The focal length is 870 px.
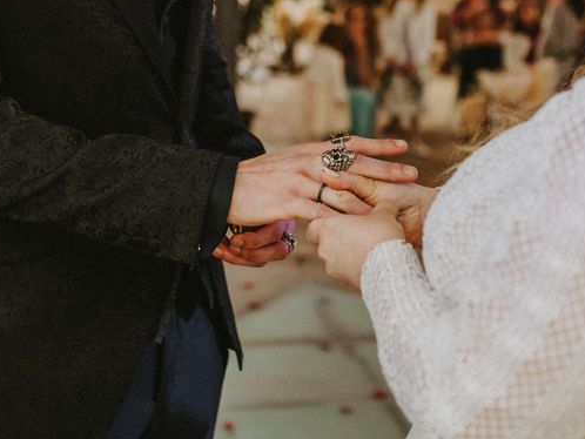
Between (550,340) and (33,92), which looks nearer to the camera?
(550,340)

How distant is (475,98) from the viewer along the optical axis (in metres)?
7.68

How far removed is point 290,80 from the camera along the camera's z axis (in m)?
10.2

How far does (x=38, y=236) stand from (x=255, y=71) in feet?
26.6

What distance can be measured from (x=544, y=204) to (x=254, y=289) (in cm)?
430

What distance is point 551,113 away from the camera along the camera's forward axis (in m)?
0.93

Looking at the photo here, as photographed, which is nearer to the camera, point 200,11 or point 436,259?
point 436,259

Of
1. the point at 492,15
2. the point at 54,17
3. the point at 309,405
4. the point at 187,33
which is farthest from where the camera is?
the point at 492,15

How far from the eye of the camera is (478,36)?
8.72 meters

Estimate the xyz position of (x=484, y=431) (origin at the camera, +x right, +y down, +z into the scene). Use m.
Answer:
(0.21, 0.23, 0.94)

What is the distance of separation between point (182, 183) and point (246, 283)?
401cm

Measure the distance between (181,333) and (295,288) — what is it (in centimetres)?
352

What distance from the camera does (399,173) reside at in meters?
1.39

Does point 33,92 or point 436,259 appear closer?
point 436,259

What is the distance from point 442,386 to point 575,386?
139 mm

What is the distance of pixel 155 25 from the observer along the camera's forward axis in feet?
4.49

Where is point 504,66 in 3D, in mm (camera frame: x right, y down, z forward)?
(2153, -1556, 8732)

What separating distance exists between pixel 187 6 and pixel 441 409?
932 mm

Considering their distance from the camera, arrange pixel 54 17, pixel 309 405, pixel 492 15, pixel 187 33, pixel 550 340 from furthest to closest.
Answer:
pixel 492 15
pixel 309 405
pixel 187 33
pixel 54 17
pixel 550 340

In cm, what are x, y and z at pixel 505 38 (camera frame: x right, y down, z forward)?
(219, -186, 882)

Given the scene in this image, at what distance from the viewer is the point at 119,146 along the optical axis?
1.24m

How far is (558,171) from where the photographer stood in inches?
35.2

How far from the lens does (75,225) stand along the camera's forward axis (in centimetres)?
123
